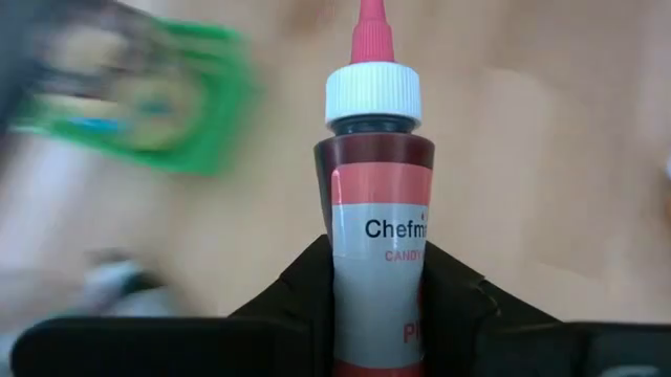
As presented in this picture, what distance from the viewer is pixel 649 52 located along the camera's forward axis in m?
0.23

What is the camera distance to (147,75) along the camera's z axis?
0.24 m

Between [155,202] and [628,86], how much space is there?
1.155ft

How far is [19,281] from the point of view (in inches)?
10.98

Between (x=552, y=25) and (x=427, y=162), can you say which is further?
(x=552, y=25)

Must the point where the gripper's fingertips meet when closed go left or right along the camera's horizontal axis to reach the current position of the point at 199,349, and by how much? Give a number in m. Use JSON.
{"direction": "left", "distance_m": 0.025}

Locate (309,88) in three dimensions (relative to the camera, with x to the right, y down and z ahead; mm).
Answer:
(-23, -83, 273)

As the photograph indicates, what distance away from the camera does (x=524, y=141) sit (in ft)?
0.74

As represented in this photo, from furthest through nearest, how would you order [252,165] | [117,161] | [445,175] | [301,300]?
[117,161] → [252,165] → [445,175] → [301,300]

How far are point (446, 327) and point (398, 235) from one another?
0.070ft

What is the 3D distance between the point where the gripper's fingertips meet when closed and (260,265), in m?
0.15

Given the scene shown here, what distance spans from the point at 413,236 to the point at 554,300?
0.17 m

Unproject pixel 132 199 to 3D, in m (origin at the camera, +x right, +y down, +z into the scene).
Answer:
(-0.170, 0.006, 0.278)

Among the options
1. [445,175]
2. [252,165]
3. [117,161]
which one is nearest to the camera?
[445,175]

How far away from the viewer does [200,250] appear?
0.25 meters

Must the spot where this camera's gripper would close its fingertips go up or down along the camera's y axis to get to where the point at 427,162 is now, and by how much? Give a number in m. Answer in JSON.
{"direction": "up", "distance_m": 0.026}

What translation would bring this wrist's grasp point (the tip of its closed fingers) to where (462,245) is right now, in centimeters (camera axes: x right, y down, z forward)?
(6.9, 1.5, 10.7)

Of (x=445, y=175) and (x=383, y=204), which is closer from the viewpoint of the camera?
(x=383, y=204)

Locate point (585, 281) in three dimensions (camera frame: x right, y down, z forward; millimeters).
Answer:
(145, 52, 197)

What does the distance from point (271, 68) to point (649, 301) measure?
0.30m

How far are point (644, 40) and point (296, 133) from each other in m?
0.25

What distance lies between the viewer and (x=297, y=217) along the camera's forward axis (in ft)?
0.81

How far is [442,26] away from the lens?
262 millimetres

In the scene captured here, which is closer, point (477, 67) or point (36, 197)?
point (477, 67)

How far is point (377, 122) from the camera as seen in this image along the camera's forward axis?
79mm

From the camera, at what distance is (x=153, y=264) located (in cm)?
25.9

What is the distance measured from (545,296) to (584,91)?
0.14 meters
